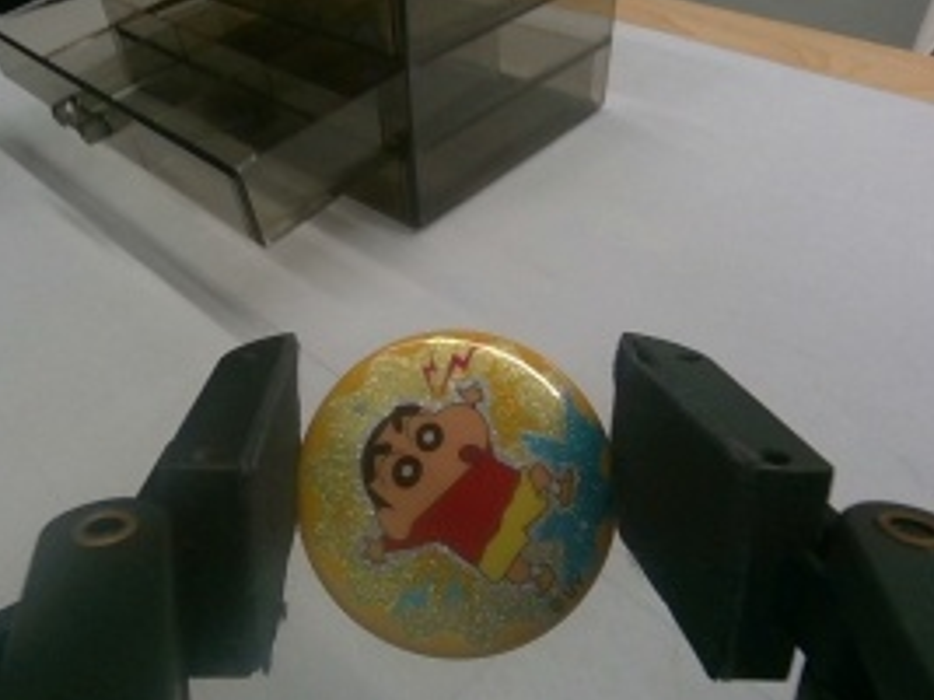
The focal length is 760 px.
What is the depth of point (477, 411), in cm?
8.6
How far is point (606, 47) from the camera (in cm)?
34.2
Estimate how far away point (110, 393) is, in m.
0.264
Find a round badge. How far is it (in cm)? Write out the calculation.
Pixel: (456, 516)
Edges: (456, 334), (456, 656)
Size in pixels = 656 − 334 = 322 px
True size ≈ 3.6 cm
Distance = focal length × true size ÷ size in pixels = 760 × 3.6 ÷ 322 = 8.5 cm
